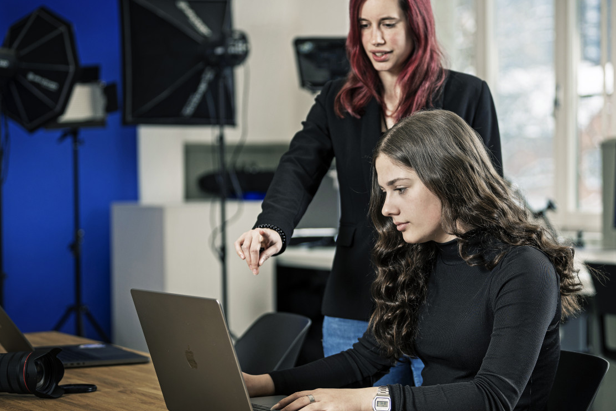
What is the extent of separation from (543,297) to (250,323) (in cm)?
330

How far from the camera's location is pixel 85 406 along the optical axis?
156cm

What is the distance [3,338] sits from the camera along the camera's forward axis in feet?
6.56

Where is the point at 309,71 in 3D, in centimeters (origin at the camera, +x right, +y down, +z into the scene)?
(1, -67, 415)

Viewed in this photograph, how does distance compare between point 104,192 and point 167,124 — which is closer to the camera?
point 167,124

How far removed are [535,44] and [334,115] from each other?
113 inches

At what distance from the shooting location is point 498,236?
5.01ft

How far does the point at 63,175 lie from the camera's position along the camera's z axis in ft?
15.5

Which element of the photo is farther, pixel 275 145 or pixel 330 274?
pixel 275 145

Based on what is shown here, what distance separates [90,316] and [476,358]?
10.4 feet

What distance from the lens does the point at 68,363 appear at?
6.48 ft

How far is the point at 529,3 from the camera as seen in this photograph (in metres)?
4.58

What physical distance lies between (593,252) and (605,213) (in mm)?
213

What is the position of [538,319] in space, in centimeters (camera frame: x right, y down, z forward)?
(38, 19, 138)

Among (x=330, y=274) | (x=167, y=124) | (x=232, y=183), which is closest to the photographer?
(x=330, y=274)

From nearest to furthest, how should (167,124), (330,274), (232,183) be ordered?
(330,274), (167,124), (232,183)

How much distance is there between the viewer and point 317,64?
13.6 ft

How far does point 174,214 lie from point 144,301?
298cm

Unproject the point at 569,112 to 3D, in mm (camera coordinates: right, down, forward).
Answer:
(1377, -493, 4349)

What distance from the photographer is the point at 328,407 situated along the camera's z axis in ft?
4.35

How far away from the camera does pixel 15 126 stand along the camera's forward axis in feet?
15.0

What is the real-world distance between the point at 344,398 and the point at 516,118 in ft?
11.8
